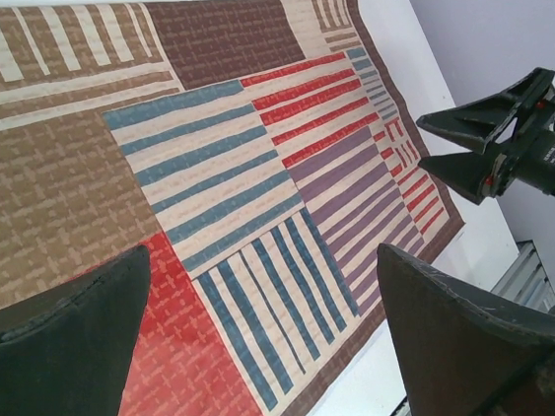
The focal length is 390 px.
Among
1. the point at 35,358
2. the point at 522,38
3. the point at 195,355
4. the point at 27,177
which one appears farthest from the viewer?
the point at 522,38

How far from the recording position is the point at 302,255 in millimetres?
380

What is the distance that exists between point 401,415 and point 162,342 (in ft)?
0.915

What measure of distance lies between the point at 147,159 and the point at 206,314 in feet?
0.438

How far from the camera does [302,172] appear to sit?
0.410 metres

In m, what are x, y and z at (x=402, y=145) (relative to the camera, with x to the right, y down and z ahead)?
(0.178, -0.089, 0.550)

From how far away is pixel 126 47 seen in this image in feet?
1.054

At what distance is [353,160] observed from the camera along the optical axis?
47.0cm

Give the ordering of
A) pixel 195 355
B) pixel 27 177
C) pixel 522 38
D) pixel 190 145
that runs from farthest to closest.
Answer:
pixel 522 38 → pixel 190 145 → pixel 195 355 → pixel 27 177

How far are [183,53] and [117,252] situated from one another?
0.198 metres

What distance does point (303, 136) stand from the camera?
42.7 cm

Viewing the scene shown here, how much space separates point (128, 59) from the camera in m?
0.320

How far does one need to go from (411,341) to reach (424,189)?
0.473 m

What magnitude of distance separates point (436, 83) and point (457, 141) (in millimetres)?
334

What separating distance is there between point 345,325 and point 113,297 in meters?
0.317

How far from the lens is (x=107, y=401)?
109 millimetres

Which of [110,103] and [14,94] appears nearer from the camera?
[14,94]

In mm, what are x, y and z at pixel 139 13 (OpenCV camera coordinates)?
(-124, -174, 337)

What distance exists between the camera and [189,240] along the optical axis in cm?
31.1

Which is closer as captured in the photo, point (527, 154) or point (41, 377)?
point (41, 377)

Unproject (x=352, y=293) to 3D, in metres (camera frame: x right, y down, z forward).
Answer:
(0.079, 0.090, 0.410)

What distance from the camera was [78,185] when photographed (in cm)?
26.9

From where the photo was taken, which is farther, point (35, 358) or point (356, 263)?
point (356, 263)
